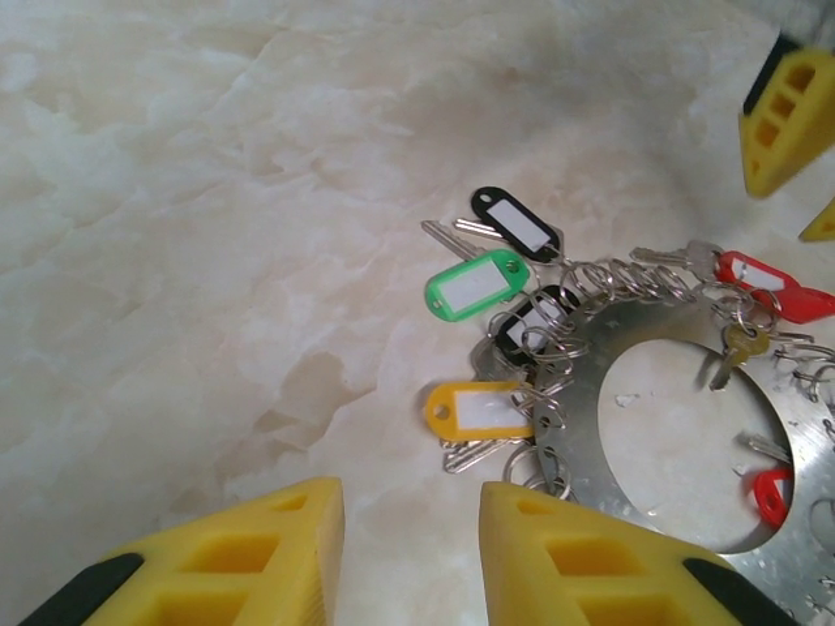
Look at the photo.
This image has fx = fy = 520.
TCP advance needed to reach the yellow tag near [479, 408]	0.093 m
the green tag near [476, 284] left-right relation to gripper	right
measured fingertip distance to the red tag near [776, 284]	0.247 m
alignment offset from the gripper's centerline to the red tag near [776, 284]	right by 0.181 m; down by 0.024 m
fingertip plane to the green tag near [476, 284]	0.136 m
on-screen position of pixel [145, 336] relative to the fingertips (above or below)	above
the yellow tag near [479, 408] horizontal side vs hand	right
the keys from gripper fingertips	0.158 m
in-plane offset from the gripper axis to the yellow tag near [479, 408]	right by 0.026 m; down by 0.046 m
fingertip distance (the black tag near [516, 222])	0.174 m
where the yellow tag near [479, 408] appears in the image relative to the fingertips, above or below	above
